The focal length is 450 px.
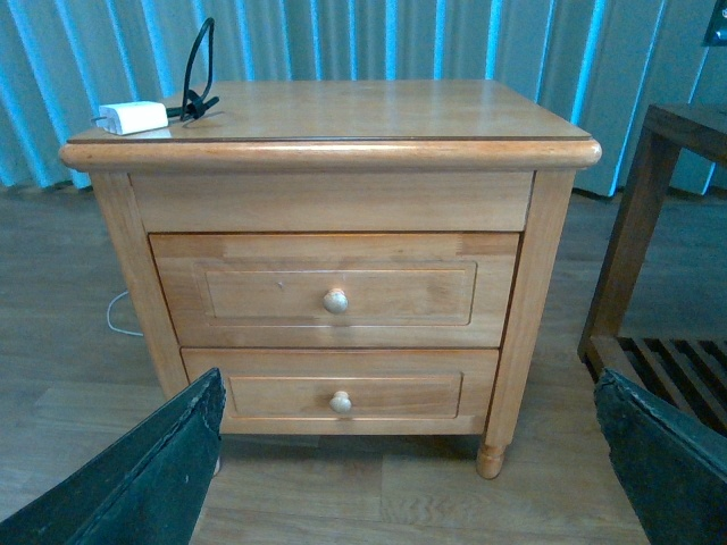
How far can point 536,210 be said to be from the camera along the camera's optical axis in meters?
0.43

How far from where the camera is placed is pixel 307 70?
4.721ft

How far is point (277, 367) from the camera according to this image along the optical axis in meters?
0.54

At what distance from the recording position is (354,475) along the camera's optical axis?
66.6 cm

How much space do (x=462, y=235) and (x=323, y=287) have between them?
152 millimetres

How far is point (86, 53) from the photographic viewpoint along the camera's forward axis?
4.792ft

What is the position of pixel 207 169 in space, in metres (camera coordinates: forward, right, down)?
(0.398, -0.139, -0.096)

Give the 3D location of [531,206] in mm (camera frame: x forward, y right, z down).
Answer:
(424, 157, -68)

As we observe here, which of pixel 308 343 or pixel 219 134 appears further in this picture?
pixel 308 343

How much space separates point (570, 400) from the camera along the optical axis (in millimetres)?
786

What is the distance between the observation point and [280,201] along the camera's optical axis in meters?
0.42

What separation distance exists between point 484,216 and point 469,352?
0.565 feet

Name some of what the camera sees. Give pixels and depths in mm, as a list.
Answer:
- dark wooden rack (636, 227): 710 mm

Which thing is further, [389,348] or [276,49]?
[276,49]

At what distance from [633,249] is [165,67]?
1.46 meters

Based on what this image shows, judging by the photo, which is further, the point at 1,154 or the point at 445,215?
the point at 1,154

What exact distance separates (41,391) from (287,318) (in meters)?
0.63

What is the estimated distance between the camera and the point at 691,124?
21.91 inches
